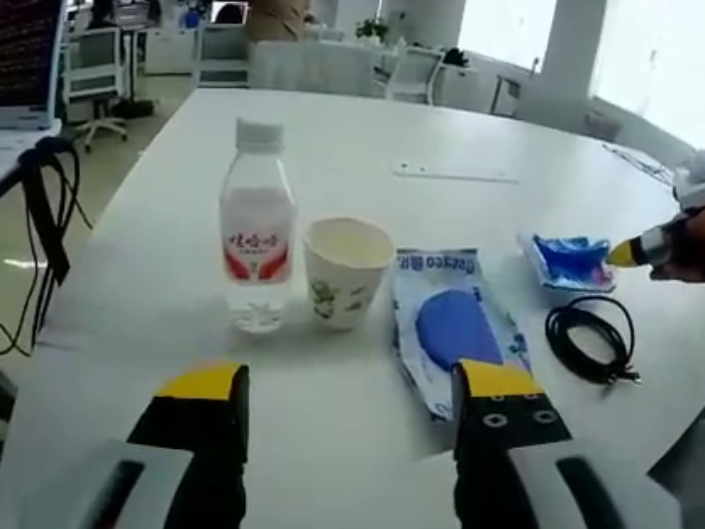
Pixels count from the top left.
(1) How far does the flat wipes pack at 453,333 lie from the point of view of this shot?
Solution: That's 0.316 meters.
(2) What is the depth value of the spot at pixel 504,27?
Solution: 3.164 meters or so.
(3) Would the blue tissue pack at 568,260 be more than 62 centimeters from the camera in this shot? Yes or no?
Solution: No
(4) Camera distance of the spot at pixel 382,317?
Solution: Its depth is about 0.335 meters.
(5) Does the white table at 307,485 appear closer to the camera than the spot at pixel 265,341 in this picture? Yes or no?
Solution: Yes
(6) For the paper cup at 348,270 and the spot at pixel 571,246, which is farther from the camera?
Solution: The more distant is the spot at pixel 571,246.
